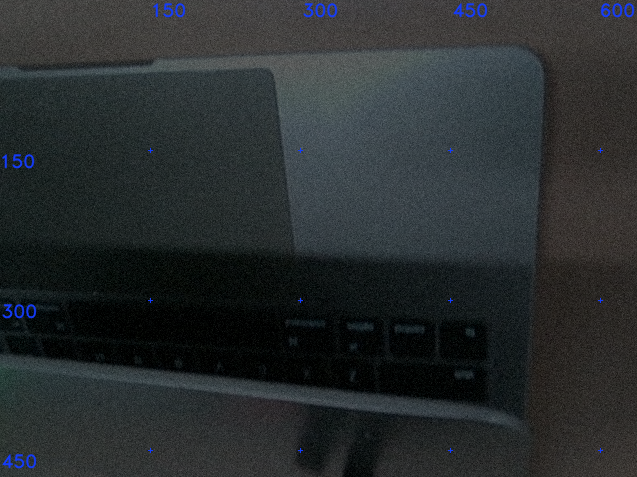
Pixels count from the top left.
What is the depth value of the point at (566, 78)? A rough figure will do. 195 millimeters
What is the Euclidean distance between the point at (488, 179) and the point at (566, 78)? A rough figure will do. 38 millimeters
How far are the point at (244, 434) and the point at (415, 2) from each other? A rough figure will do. 137 millimeters
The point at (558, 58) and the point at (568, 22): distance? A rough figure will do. 10 millimeters
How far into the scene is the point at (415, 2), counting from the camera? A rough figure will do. 201 millimeters
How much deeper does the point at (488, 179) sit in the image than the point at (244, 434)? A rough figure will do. 43 millimeters
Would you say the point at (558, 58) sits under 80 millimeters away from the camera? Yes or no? no
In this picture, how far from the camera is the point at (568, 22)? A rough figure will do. 190 millimeters
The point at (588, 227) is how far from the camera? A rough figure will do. 209 millimeters
